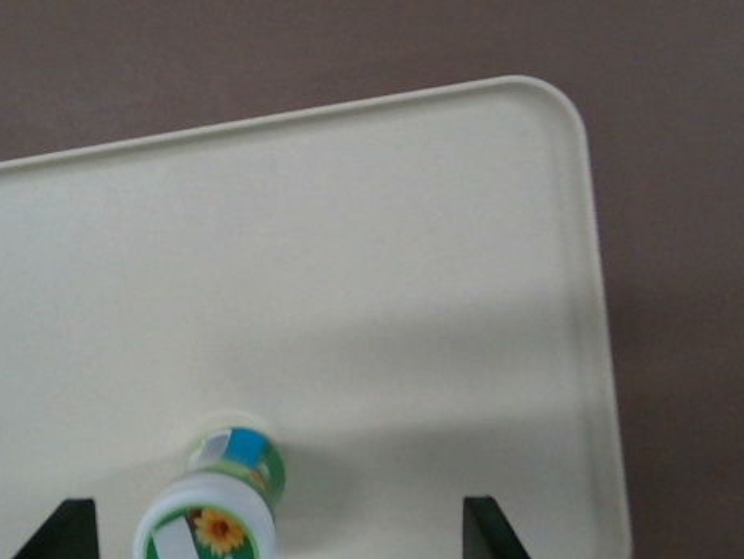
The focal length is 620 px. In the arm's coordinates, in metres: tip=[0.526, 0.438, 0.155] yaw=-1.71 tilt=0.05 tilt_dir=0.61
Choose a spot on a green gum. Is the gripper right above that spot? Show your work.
Green gum: at (208, 538)
Where the gripper would land: (316, 365)
Offset right in the picture: about -0.038 m
Offset up in the picture: about -0.051 m
Picture right, in the arm's axes = (cos(yaw), sin(yaw)) = (cos(-1.71), sin(-1.71)) = (-0.139, -0.990)
Picture up, in the arm's axes = (-sin(yaw), cos(yaw)) = (0.990, -0.139)
Move = offset right * picture right + offset up * picture up = -0.038 * (-0.139, -0.990) + (-0.051) * (0.990, -0.139) = (-0.045, 0.045) m
New position = tip + move = (0.526, 0.438) + (-0.045, 0.045) = (0.481, 0.483) m
Distance to move = sqrt((-0.045)^2 + 0.045^2) = 0.064 m
Lined up (within 0.02 m)? 0.064 >= 0.02, so no
